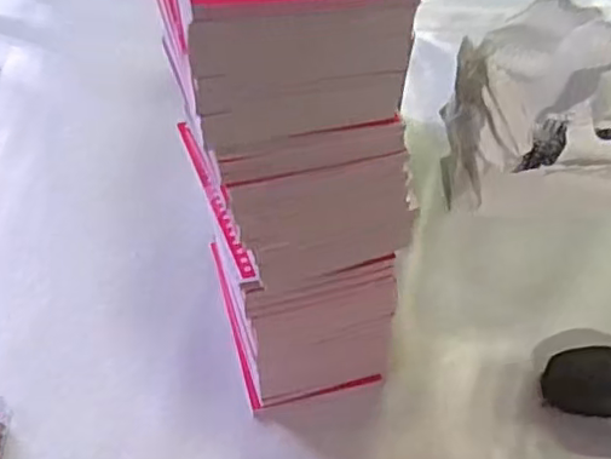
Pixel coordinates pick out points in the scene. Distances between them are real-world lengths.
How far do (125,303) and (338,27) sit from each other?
28.8cm

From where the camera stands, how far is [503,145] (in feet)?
1.503

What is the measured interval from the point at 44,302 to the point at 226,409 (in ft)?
0.499

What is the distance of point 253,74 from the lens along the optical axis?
26.1 centimetres

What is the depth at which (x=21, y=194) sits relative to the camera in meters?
0.547

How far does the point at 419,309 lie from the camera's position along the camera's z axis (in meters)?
0.471

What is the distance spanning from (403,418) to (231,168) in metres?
0.209

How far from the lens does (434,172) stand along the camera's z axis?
568 mm

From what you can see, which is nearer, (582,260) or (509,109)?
(509,109)

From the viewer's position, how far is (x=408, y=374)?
0.437 m

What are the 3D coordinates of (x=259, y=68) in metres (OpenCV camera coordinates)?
(-0.017, -0.059, 0.261)

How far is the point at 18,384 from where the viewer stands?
436 mm

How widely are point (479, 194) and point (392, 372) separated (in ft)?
0.470

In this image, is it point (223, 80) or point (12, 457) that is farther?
point (12, 457)

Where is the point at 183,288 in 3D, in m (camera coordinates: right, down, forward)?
(-0.083, 0.040, 0.487)

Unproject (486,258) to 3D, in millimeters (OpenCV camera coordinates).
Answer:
(129, 20, 507)

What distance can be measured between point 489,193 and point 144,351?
25.2 centimetres

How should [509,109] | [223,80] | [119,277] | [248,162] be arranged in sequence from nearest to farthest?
[223,80] → [248,162] → [509,109] → [119,277]

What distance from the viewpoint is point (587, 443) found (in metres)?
0.408

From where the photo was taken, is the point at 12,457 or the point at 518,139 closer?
the point at 12,457

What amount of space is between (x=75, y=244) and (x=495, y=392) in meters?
0.305

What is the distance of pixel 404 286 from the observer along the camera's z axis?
19.30 inches

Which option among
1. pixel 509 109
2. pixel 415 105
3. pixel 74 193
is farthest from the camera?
pixel 415 105
